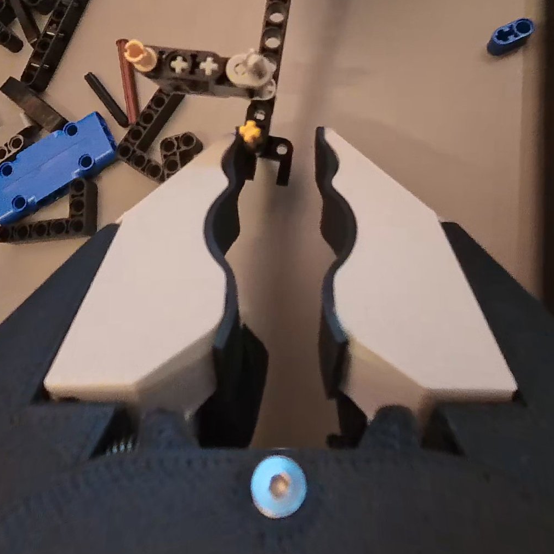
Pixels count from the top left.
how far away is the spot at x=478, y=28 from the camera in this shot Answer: Roughly 6.0 inches from the viewpoint.
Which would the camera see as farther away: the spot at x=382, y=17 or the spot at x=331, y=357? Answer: The spot at x=382, y=17, I'd say.
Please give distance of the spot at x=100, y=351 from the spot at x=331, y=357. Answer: My estimate is 1.4 inches.
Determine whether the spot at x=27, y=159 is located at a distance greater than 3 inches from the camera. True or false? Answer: True
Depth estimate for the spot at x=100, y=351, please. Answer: Estimated at 2.8 inches.
